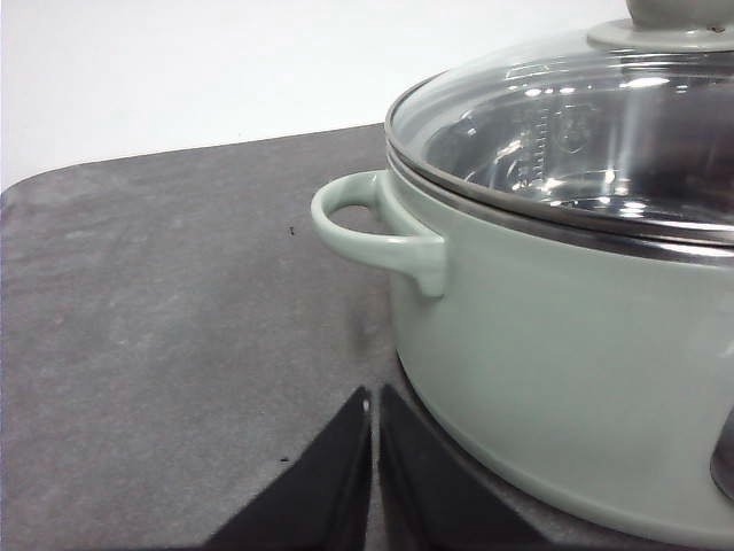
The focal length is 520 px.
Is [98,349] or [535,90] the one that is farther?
[98,349]

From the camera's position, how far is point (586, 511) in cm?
19.8

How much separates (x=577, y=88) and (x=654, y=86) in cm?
4.4

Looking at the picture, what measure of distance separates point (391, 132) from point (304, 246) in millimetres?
236

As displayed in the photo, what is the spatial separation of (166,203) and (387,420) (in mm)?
518

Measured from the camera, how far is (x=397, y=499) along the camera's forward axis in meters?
0.091

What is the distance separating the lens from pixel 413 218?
0.634ft

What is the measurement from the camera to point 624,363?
15.1 cm

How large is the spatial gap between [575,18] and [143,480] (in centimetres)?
74.3

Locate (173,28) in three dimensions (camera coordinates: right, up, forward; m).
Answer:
(-0.252, 0.298, 0.634)

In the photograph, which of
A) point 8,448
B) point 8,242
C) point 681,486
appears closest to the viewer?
point 681,486

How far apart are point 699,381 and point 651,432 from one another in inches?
0.97

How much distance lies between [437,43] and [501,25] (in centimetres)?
9.0

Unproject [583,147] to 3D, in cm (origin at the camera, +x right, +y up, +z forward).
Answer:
(12.8, 8.1, 33.4)

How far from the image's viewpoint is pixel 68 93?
0.650 metres

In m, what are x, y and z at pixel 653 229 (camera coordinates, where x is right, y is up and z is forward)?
(0.068, 0.012, 0.132)

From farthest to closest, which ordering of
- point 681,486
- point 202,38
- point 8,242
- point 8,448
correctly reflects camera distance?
point 202,38 → point 8,242 → point 8,448 → point 681,486

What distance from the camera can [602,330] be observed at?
5.91 inches

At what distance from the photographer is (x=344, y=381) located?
30.4cm

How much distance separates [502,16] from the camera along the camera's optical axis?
2.280 ft

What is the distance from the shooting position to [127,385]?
0.321 meters

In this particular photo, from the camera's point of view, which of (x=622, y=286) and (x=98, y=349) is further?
(x=98, y=349)
